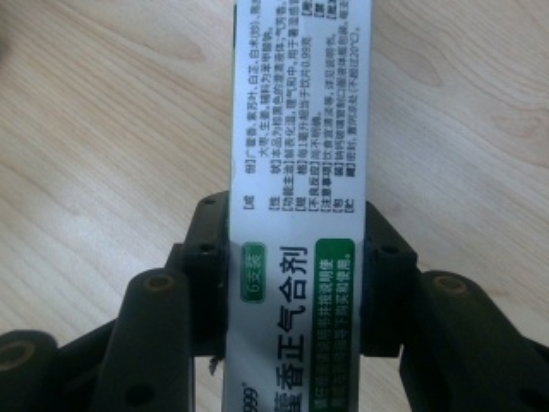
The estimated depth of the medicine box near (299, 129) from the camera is 3.3 inches.
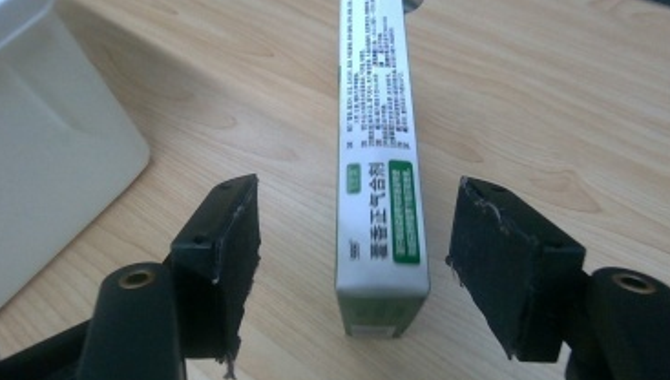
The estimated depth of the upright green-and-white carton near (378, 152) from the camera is 5.4 inches.
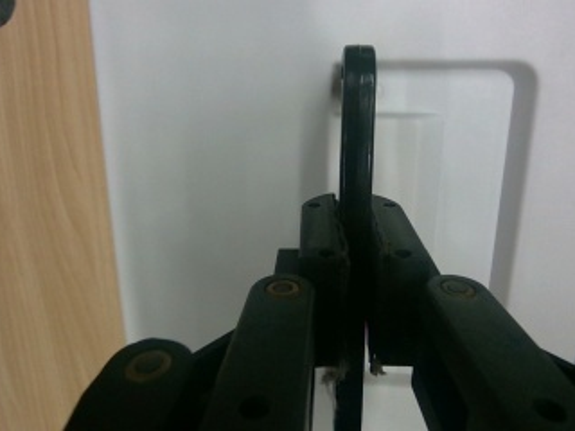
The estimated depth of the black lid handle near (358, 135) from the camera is 3.7 inches.
